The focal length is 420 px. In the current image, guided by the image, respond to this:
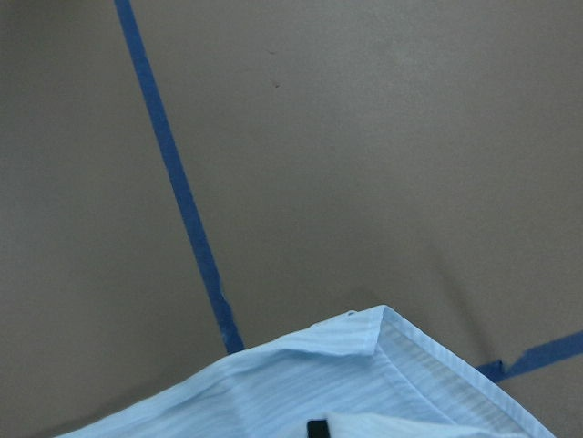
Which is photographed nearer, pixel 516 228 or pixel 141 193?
pixel 516 228

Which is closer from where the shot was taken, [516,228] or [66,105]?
[516,228]

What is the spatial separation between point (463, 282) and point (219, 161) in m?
0.148

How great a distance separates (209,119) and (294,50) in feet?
0.214

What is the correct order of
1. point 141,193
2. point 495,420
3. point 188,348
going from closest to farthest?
point 495,420 < point 188,348 < point 141,193

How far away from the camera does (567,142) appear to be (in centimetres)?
21.4

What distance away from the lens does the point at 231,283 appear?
0.765ft

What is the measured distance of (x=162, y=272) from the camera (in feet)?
0.790

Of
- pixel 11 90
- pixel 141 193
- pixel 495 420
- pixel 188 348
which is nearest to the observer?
pixel 495 420

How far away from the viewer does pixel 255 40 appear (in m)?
0.251

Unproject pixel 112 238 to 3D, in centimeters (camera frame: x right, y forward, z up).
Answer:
(-10.6, 24.9, -1.2)

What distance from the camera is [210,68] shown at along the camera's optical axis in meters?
0.252

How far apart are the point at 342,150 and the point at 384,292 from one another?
0.267ft

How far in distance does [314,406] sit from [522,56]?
0.702ft

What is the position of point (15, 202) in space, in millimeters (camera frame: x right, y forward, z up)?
(-173, 261, 10)

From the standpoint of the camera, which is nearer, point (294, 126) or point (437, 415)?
point (437, 415)

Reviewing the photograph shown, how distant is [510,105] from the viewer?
0.729ft

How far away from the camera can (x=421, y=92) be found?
23.5 cm

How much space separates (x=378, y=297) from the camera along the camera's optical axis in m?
0.220

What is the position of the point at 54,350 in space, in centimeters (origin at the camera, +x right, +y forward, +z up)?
(-13.7, 24.2, -7.7)

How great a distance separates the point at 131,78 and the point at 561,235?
0.842ft

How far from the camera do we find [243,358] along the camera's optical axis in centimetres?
21.9

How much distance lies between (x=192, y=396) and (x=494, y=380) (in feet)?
0.498
